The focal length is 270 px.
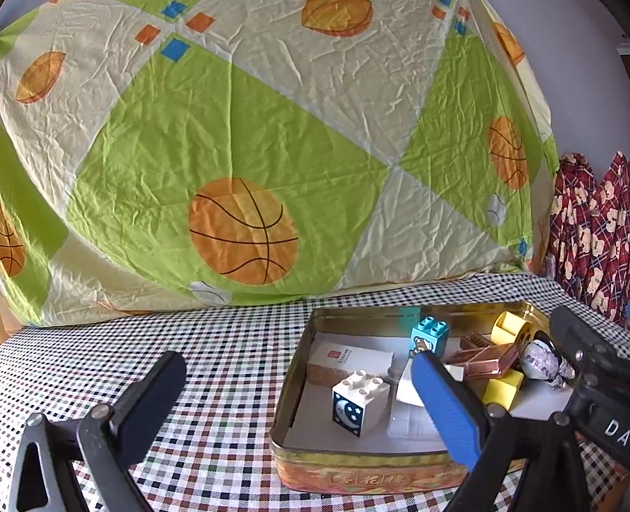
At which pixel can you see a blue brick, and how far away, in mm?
(429, 333), 248 mm

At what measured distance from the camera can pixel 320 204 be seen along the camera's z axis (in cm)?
39.3

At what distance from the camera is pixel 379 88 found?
374 millimetres

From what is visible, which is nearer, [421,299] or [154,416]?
[154,416]

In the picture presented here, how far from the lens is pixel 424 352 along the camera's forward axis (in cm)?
10.1

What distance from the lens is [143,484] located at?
4.59 inches

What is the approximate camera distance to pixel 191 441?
0.561ft

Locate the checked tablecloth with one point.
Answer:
(198,371)

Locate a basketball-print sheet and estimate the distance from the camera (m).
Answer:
[238, 148], 0.350 m

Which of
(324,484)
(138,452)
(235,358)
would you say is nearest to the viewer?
(138,452)

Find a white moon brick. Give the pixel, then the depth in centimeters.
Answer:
[358, 405], 16.7 centimeters

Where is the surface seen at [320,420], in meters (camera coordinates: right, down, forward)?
(0.006, 0.135, 0.195)

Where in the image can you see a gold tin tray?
(291, 398)

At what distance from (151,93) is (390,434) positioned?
499mm

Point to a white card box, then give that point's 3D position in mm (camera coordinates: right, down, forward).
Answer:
(350, 358), at (34, 96, 243)

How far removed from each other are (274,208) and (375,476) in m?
0.34

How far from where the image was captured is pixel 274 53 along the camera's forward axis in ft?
1.08

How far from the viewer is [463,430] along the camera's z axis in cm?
6.1

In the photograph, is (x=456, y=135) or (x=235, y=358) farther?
(x=456, y=135)

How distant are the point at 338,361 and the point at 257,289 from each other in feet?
0.69

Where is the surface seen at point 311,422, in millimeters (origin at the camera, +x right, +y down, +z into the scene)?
(-1, 136, 192)

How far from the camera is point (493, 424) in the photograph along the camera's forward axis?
2.21 inches

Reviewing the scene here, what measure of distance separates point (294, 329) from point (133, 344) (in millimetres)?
243
